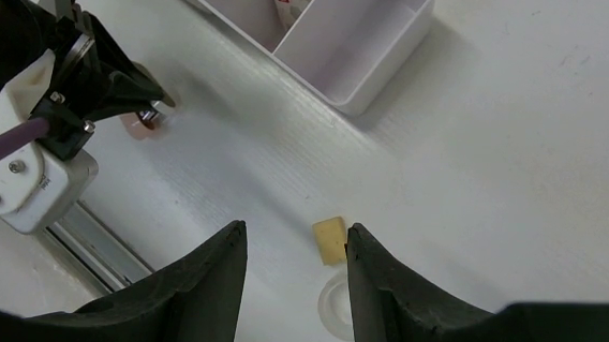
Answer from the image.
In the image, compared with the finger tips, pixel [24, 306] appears lower.
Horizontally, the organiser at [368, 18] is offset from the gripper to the right.
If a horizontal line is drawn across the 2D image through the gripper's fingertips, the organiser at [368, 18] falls above it.
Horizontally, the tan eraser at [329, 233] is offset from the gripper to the right.
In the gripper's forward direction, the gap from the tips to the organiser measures 214mm.
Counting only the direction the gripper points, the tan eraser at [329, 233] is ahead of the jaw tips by 91mm.
